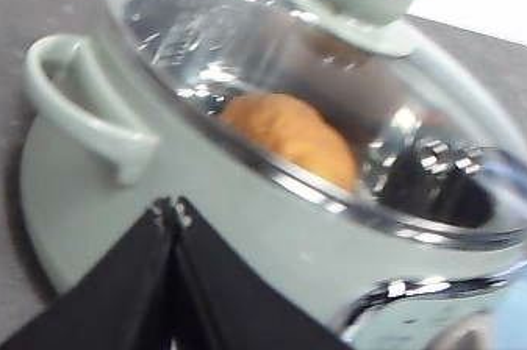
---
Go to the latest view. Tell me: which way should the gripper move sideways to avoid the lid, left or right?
left
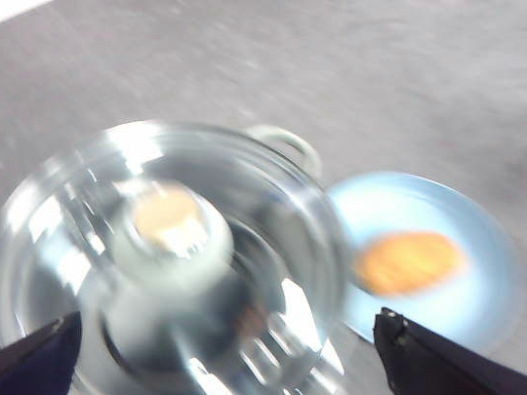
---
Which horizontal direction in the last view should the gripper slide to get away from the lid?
right
